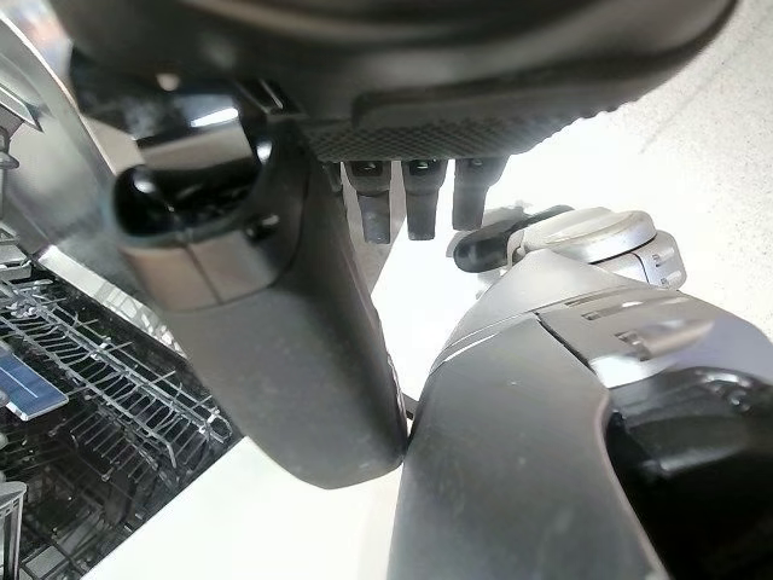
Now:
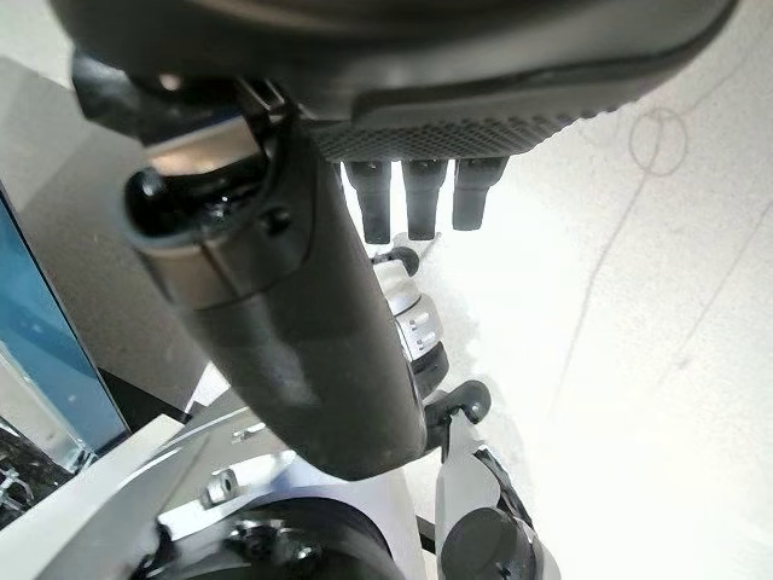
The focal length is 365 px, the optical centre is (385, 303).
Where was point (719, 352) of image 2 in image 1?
out of view
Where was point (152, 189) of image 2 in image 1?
on the gripper
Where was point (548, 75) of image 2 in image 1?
on the gripper
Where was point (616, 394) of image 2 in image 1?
out of view
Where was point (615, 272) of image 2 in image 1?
out of view
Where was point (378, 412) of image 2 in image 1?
on the gripper
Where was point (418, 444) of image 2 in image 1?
on the gripper
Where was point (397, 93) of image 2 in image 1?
on the gripper
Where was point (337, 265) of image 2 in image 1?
on the gripper
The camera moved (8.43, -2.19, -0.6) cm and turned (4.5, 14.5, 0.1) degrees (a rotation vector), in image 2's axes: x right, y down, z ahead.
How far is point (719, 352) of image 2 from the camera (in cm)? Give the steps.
Match in image 1: out of view, so can't triangulate
Depth by eye ≈ 64.3 cm
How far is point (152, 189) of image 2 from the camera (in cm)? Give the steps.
Match in image 1: it moves with the camera, so can't triangulate
Depth by eye ≈ 5.3 cm
